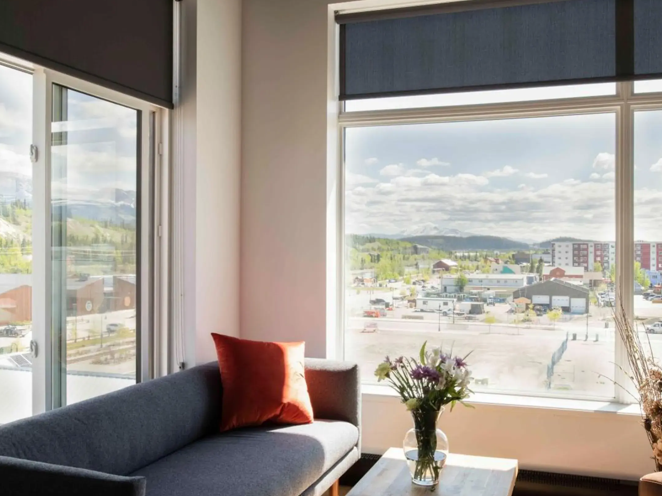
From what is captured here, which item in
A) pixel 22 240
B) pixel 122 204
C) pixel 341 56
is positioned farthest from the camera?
pixel 341 56

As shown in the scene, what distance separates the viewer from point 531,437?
348 centimetres

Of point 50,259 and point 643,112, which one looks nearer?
point 50,259

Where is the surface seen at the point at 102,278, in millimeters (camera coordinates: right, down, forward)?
(-1153, 155, 3303)

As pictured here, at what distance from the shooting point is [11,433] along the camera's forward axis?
7.32 ft

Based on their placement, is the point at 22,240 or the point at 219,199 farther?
the point at 219,199

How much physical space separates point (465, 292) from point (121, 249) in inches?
78.3

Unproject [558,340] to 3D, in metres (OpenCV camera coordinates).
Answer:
(1.33, 0.54, 3.62)

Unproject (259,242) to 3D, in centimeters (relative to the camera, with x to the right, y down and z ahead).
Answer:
(-45, -3, 409)

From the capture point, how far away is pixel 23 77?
2.87 meters

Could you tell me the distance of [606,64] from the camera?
3489 mm

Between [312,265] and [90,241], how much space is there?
130cm

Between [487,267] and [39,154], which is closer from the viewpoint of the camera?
[39,154]

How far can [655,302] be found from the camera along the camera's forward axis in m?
3.41

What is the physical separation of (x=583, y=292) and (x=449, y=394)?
151 centimetres

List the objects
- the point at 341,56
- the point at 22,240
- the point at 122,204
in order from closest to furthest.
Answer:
the point at 22,240 < the point at 122,204 < the point at 341,56

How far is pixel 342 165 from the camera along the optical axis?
4127mm

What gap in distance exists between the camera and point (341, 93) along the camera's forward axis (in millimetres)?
4102

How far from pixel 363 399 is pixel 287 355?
74 cm

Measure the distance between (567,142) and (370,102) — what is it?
49.3 inches

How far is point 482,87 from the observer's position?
12.3 ft

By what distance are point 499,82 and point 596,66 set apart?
1.78 ft

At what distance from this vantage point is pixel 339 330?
4.06 m
